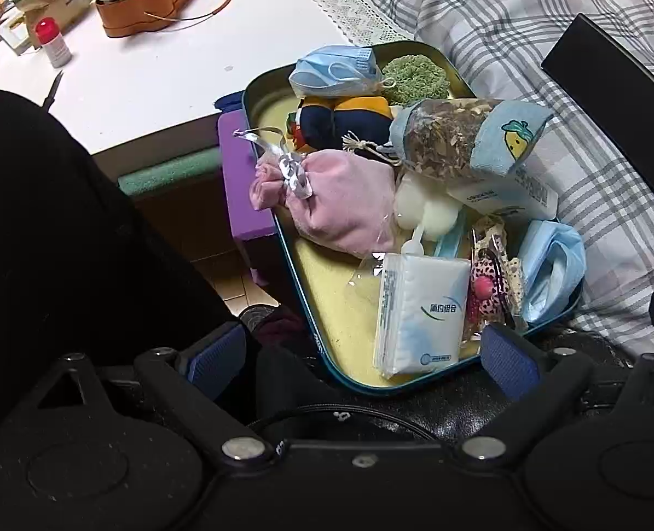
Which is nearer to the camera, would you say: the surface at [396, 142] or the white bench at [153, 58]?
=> the surface at [396, 142]
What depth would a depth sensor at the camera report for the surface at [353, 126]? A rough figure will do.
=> approximately 12 in
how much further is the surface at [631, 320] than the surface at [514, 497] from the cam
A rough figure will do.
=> approximately 7 in
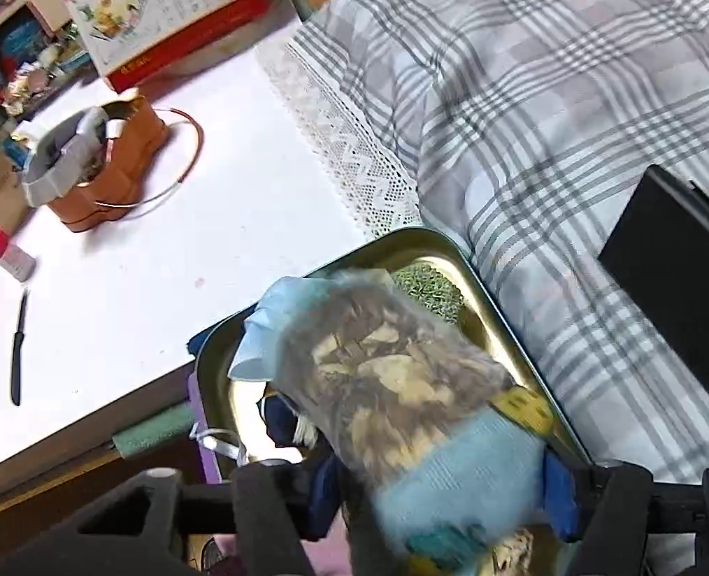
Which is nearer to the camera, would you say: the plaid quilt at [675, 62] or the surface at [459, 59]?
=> the plaid quilt at [675, 62]
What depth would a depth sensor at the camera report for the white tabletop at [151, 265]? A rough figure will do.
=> approximately 19 in
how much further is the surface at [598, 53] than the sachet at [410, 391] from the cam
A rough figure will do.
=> approximately 8 in
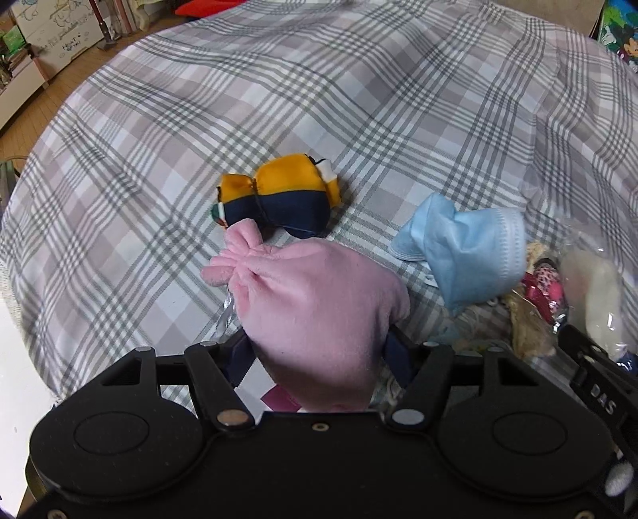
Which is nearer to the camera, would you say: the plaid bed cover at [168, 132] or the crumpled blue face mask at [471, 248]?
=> the crumpled blue face mask
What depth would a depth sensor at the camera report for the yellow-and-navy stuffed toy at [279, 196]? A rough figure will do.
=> approximately 8 in
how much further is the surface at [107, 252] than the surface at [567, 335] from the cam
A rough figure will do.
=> approximately 3 in
